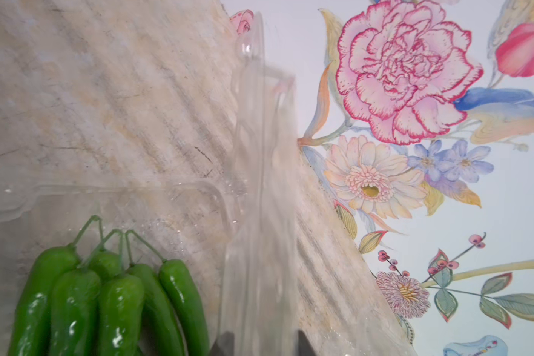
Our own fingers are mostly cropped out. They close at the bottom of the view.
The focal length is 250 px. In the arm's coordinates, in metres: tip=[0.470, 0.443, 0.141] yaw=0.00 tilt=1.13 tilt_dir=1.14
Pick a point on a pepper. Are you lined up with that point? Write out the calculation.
Pepper: at (74, 310)
Spot straight below the gripper: (171, 351)
Offset right in the picture ≈ -0.054 m
Offset up in the picture ≈ 0.014 m
Picture right, in the arm's axes = (cos(yaw), sin(yaw)) = (cos(0.00), sin(0.00)) = (1.000, 0.000)
Picture up, in the arm's axes = (-sin(yaw), cos(yaw)) = (0.000, 1.000)
Move = offset right * picture right + offset up * picture up = -0.054 * (1.000, 0.000) + 0.014 * (0.000, 1.000) = (-0.054, 0.014) m
Target = tip + move = (0.470, 0.443) + (-0.054, 0.014) = (0.416, 0.457) m
Length of the move = sqrt((-0.054)^2 + 0.014^2) = 0.056 m
Lined up (within 0.02 m)? 0.056 >= 0.02, so no
